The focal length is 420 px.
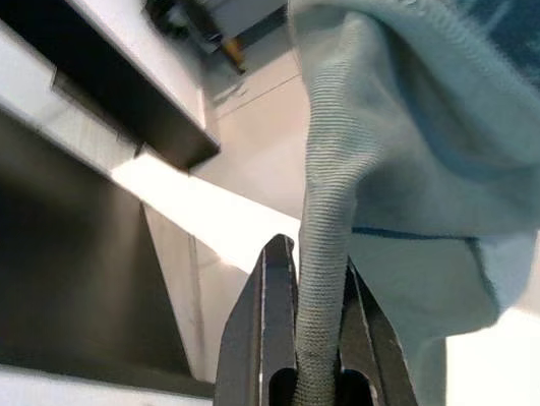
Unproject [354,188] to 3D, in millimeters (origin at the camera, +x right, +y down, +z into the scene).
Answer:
(16, -3, 77)

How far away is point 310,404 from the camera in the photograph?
0.225 ft

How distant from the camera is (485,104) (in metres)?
0.099

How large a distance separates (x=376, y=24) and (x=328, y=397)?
0.255ft

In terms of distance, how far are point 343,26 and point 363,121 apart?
2.7cm

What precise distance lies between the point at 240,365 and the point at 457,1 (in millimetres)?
86

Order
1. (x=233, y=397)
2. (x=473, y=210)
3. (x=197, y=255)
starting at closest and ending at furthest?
(x=233, y=397), (x=473, y=210), (x=197, y=255)

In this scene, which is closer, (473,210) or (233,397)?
(233,397)

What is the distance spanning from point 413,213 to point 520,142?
0.108 ft

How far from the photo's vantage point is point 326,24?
0.100m

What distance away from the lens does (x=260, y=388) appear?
0.064 m

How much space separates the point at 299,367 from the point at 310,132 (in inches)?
1.76

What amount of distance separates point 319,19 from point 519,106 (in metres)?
0.053

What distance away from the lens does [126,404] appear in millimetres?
633

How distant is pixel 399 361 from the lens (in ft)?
0.231

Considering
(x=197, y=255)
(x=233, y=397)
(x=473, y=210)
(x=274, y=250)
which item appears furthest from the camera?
(x=197, y=255)

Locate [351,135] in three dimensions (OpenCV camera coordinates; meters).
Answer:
(0.016, -0.013, 0.080)

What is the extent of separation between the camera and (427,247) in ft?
0.445

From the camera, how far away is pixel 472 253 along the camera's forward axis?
0.141 m

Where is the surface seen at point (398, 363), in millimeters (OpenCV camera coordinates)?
(22, 27, 70)

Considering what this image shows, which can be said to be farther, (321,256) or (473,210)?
(473,210)

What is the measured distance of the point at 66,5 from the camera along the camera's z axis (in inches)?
36.03
